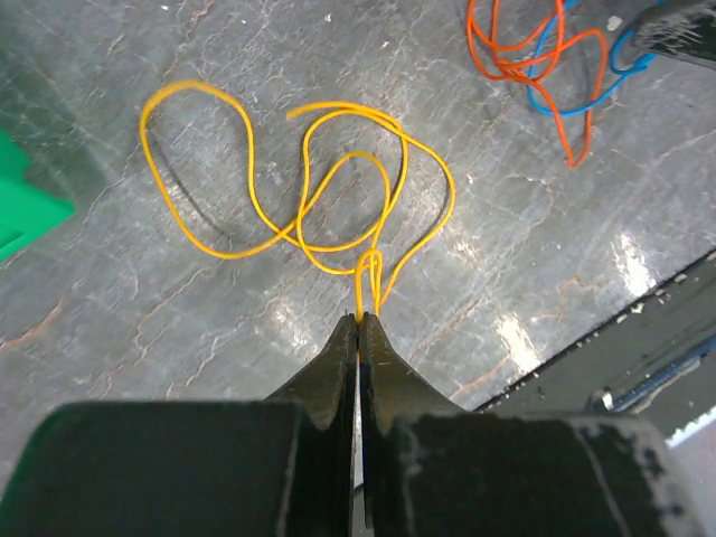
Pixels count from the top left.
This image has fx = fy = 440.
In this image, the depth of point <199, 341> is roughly 21.1 cm.
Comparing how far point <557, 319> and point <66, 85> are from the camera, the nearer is point <66, 85>.
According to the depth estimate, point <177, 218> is 19.1 cm from the camera.
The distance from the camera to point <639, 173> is 23.5 cm.
